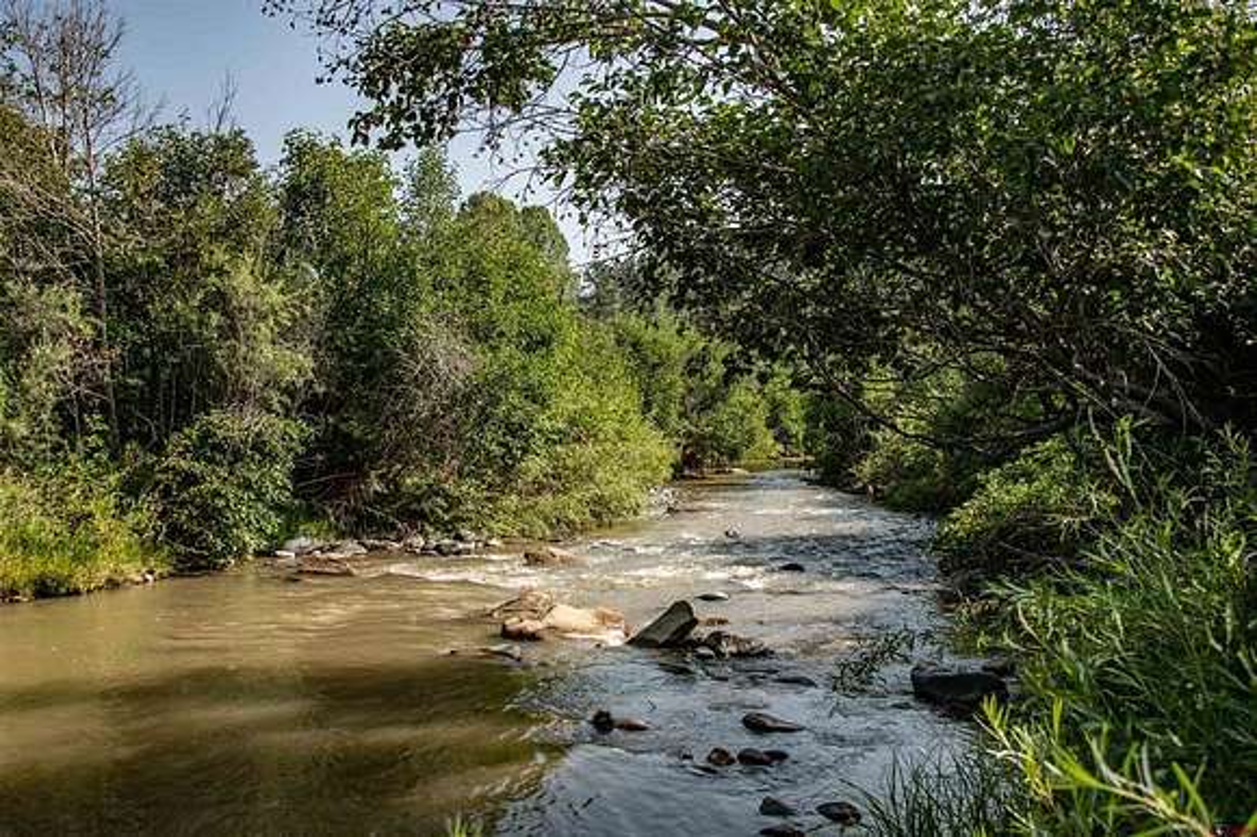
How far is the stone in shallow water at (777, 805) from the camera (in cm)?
720.7
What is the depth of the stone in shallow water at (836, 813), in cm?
705.5
